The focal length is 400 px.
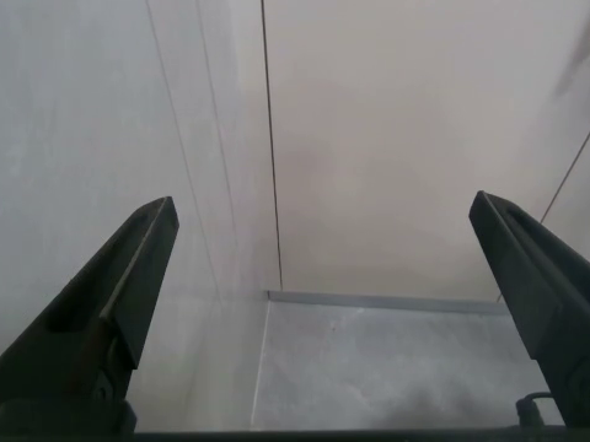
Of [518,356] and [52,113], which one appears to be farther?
[518,356]

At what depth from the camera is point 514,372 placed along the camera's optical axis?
75.4cm

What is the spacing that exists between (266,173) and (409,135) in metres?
0.202

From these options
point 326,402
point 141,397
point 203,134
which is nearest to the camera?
point 141,397

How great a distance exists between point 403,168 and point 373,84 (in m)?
0.138

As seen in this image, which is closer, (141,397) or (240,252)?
(141,397)

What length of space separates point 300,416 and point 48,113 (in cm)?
68.1

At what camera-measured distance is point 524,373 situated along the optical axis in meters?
0.752

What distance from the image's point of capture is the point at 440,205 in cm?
59.3

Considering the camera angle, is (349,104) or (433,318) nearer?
(349,104)

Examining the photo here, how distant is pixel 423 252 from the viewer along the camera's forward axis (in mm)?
666

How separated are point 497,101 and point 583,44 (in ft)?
0.309

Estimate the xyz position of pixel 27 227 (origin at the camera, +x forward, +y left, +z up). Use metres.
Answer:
(0.147, 0.098, -0.003)

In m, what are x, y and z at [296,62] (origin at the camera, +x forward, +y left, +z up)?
(0.449, -0.002, 0.177)

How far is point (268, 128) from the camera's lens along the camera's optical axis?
52.0cm

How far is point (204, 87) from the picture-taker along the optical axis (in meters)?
0.340

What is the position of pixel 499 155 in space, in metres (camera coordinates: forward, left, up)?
(0.527, -0.270, 0.087)

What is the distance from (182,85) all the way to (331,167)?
0.303 m

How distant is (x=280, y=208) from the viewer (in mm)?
620

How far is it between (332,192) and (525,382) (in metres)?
0.533

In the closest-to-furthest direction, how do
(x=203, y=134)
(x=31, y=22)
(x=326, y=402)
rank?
(x=31, y=22) → (x=203, y=134) → (x=326, y=402)

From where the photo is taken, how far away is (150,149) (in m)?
0.241

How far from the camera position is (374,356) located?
0.779 meters
